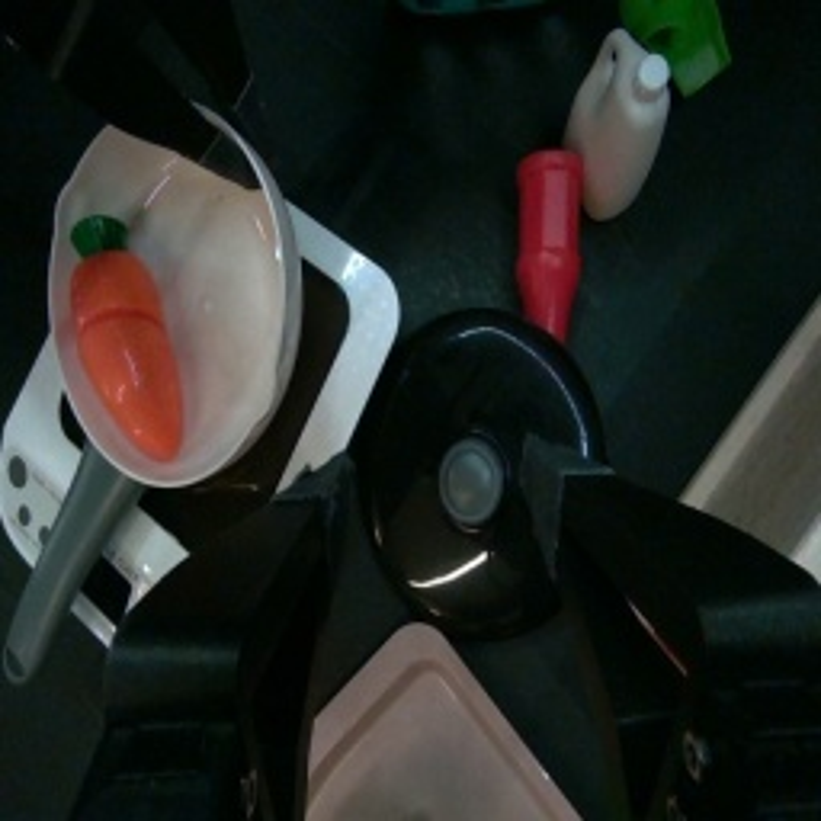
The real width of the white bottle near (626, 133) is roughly 0.040 m.
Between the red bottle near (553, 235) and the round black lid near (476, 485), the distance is 0.094 m.
